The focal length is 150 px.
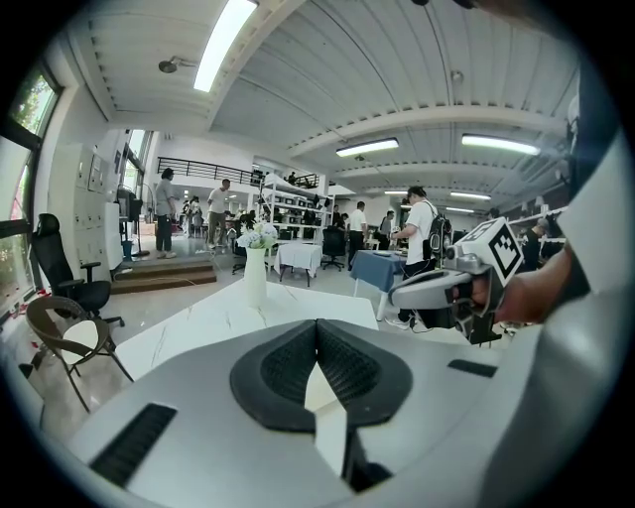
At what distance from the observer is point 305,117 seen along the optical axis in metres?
2.074

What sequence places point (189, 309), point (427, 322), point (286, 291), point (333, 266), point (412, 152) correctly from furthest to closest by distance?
point (333, 266), point (412, 152), point (286, 291), point (189, 309), point (427, 322)

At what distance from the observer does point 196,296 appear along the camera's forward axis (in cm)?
174.6

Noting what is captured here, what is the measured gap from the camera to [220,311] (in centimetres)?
48.7

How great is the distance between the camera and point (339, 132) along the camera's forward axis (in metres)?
2.303

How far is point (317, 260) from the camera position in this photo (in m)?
2.730

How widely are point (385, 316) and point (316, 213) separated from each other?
3.165 m

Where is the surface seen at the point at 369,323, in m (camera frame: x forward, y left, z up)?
(0.514, -0.205, -0.283)

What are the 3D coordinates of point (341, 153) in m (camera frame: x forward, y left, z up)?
(2.626, -0.517, 1.899)

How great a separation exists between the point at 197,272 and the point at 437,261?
11.418ft

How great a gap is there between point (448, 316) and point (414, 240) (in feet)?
5.186

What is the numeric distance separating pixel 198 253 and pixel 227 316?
3360mm

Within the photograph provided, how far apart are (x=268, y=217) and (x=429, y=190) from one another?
5.444 meters

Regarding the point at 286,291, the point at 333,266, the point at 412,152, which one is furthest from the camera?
the point at 333,266

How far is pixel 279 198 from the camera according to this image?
3.200 metres

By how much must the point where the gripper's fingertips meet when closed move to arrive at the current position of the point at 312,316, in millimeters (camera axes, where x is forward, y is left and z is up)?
(436, 22, -203)

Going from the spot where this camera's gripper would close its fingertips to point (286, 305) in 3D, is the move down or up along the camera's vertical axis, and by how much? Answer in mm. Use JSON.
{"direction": "down", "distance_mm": 182}

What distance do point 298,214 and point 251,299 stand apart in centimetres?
342.5

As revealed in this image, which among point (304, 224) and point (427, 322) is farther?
point (304, 224)

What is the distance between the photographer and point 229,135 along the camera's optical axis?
2269 millimetres

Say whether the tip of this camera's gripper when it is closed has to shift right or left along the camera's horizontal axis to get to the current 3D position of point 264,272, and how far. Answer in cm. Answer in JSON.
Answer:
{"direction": "left", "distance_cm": 21.5}

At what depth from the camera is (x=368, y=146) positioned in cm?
216.4

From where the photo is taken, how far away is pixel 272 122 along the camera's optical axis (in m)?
2.198

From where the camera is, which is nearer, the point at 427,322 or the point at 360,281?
the point at 427,322

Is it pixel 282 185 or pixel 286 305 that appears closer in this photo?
pixel 286 305

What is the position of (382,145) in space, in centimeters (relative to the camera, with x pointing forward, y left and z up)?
(203.4, -109.3, 170.7)

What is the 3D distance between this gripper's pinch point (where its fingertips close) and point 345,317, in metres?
0.506
